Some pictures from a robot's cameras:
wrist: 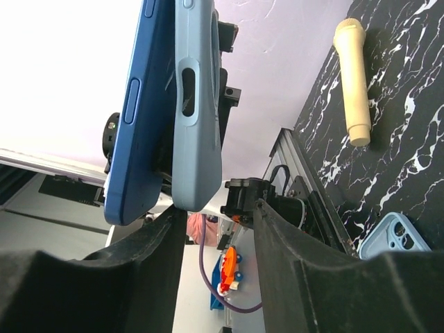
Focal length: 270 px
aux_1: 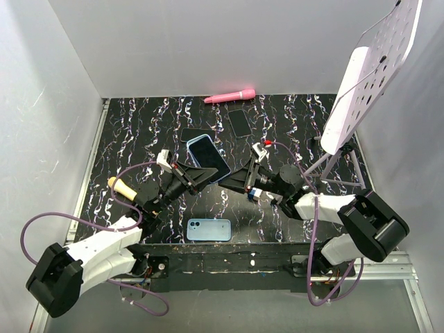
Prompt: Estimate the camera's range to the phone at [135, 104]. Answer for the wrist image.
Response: 101 mm.

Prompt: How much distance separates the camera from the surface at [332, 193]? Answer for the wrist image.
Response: 440 mm.

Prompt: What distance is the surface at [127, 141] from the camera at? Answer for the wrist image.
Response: 102 mm.

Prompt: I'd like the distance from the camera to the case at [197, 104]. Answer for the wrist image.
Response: 104 mm.

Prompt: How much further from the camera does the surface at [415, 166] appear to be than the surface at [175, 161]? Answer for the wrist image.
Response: 185 mm.

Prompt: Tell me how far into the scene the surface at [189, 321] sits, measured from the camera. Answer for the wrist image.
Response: 2277 mm.

